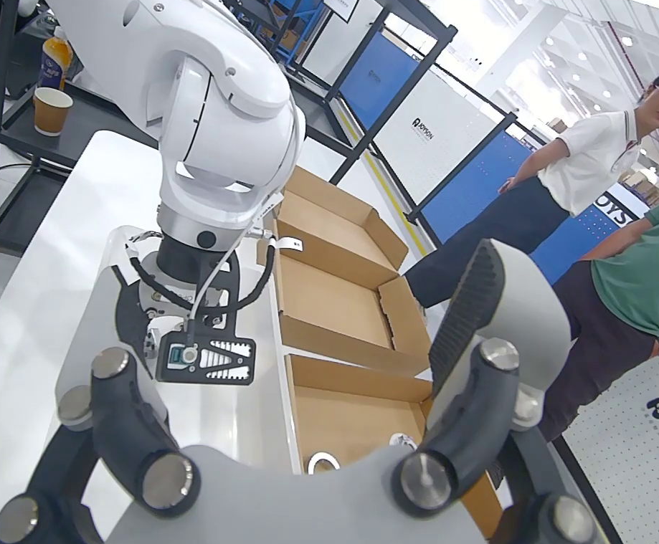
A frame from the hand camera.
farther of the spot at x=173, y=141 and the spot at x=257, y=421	The spot at x=257, y=421
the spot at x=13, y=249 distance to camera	32.9 inches
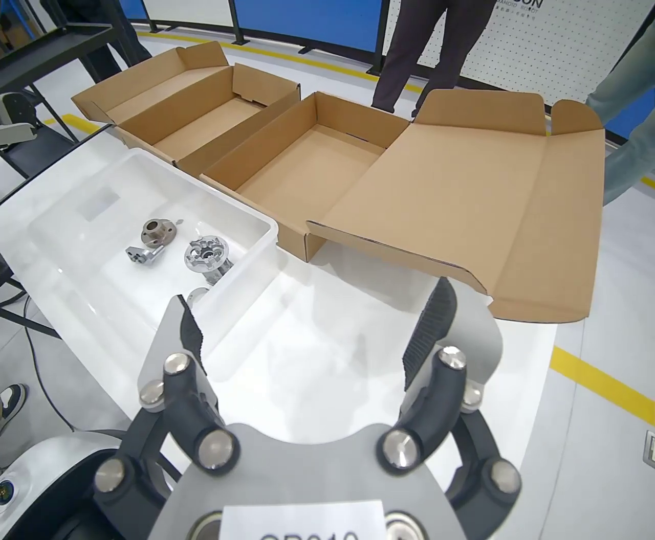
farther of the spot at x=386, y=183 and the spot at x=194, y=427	The spot at x=386, y=183
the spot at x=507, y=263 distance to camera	8.7 inches
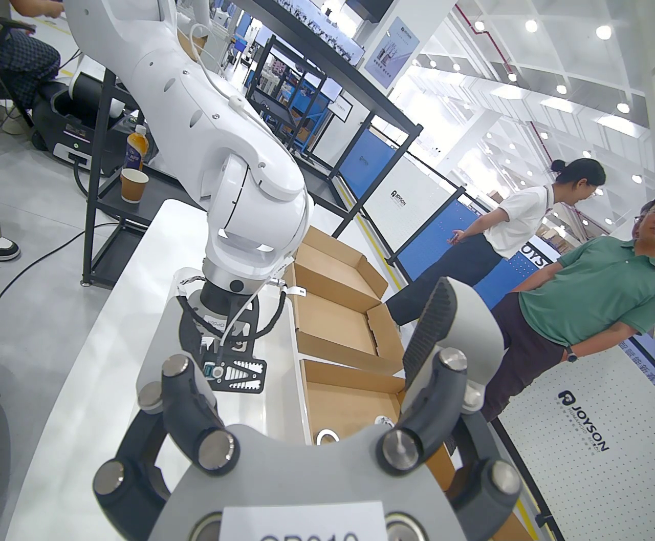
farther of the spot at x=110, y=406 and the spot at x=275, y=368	The spot at x=275, y=368
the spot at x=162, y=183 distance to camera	36.2 inches
